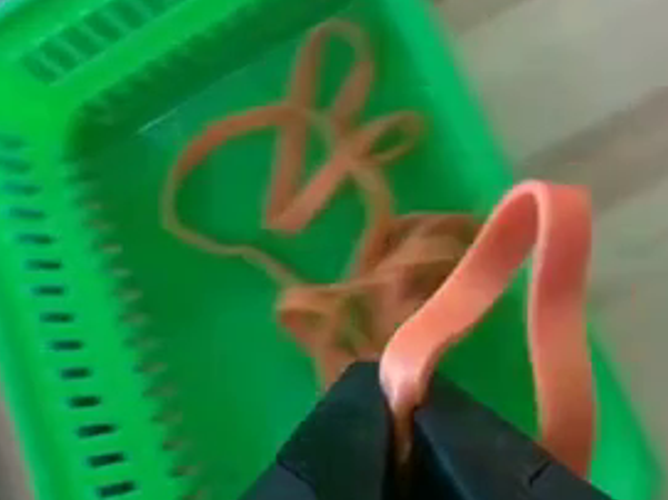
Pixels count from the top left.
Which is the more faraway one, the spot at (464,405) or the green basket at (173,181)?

the green basket at (173,181)

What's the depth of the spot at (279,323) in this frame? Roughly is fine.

0.20 m

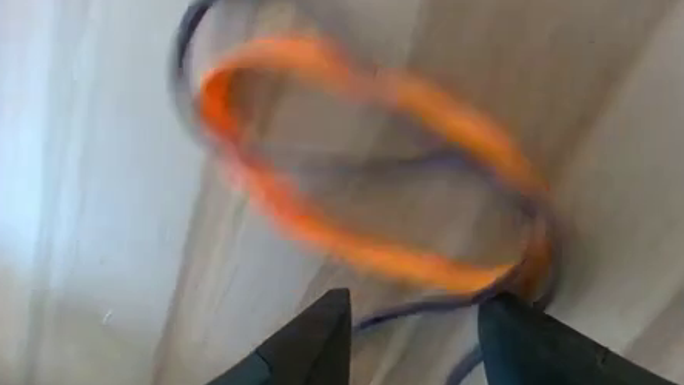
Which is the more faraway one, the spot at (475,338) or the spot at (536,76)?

the spot at (475,338)

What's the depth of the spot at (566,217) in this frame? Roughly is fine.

0.10 m

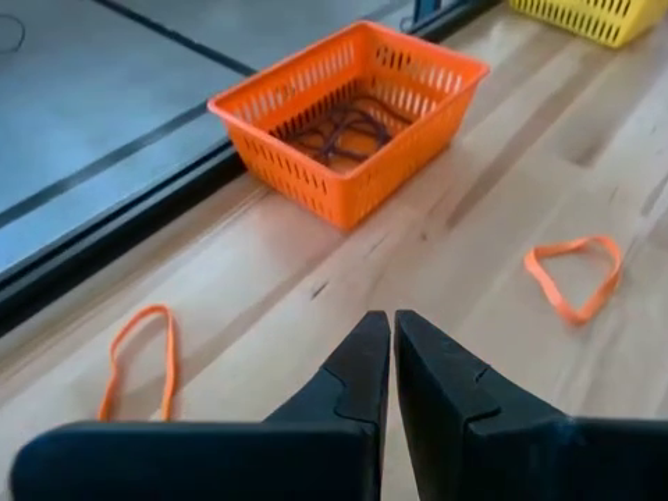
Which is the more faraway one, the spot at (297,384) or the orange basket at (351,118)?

the orange basket at (351,118)

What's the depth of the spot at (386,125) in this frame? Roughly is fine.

0.34 m

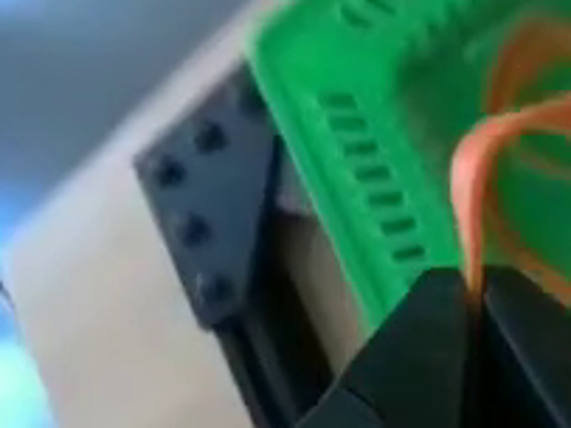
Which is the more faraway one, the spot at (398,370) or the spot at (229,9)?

the spot at (229,9)

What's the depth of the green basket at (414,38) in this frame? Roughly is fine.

0.23 m

